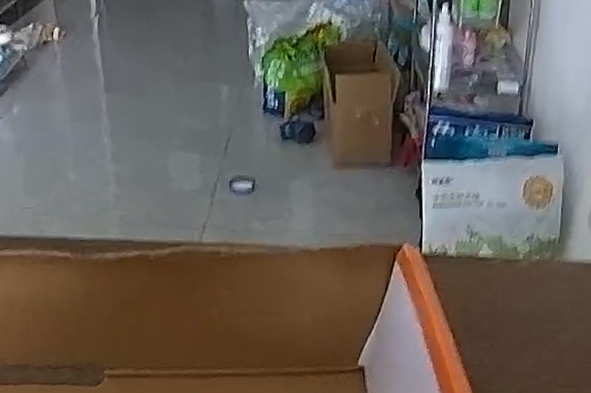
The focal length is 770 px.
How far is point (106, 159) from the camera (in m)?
2.27
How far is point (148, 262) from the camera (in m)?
0.32
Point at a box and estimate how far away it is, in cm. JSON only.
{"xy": [364, 81], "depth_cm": 197.0}
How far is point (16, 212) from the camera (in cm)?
205.8
